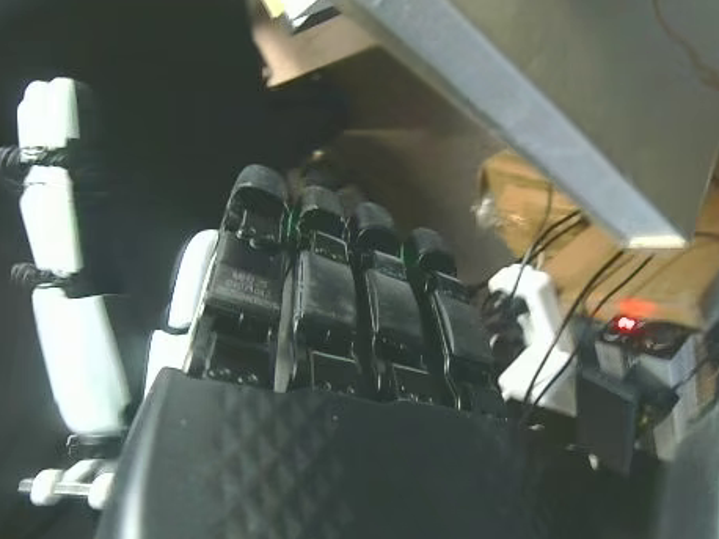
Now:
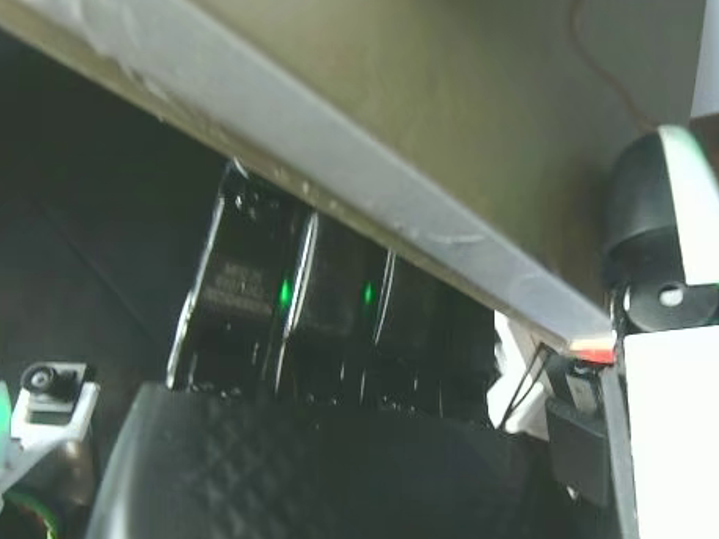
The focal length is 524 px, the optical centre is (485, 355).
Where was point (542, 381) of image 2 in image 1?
[569, 351]
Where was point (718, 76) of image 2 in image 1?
out of view
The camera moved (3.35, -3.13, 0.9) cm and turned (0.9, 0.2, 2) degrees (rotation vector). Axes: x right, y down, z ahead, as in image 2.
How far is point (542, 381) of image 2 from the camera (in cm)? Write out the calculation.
In image 1: (569, 351)
Lens distortion: small
With the camera's turn undone = (569, 351) rotated by (-0.9, -0.2, -2) degrees = (567, 356)
Disparity in x = 567 - 542 = 25 px
Pixels from centre = 567 - 485 = 82 px
Depth = (focal length · move right - pixels from centre · move ahead) / disparity = (524 · 3.35 - 82 · 0.9) / 25 = (1755.4 - 73.8) / 25 = 1681.6 / 25 = 67.3 cm
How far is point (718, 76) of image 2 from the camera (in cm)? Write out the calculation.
In image 1: out of view, so can't triangulate
Estimated depth ≈ 30.4 cm
